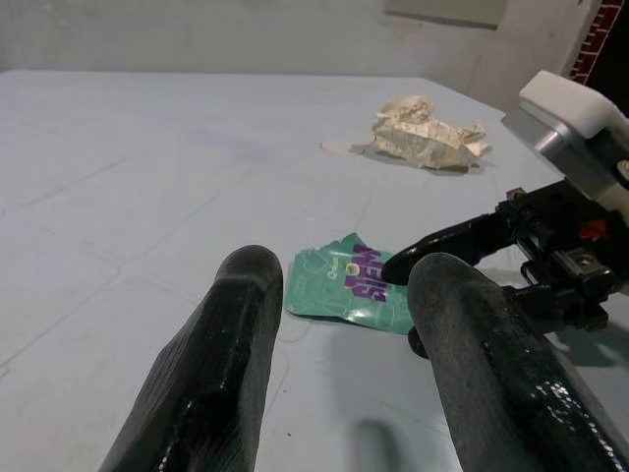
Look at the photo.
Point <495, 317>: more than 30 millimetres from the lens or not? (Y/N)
Y
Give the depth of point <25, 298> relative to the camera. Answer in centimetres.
20 centimetres
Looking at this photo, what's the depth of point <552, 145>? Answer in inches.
6 inches
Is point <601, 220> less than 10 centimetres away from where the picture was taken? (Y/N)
N
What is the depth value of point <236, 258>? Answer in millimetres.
90 millimetres
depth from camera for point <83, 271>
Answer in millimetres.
221 millimetres
